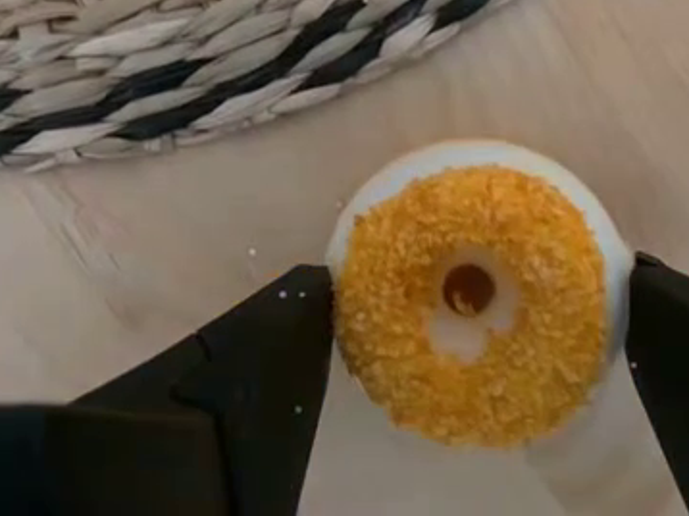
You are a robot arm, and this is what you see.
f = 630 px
distance camera to the orange-crumbed donut at (470, 303): 4 inches
